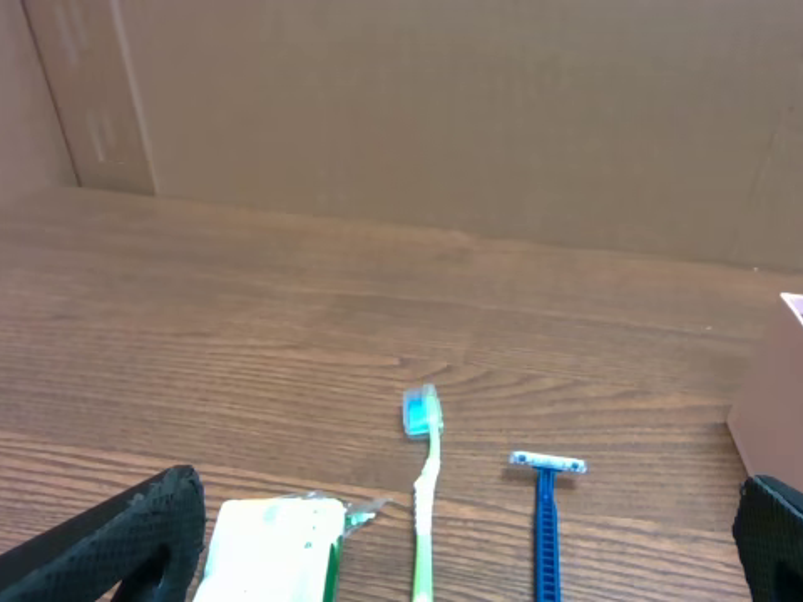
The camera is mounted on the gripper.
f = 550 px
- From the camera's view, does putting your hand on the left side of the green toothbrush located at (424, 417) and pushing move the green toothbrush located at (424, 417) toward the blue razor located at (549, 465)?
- Yes
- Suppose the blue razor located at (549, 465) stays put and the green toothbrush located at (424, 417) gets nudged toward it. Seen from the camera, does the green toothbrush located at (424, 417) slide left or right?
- Right
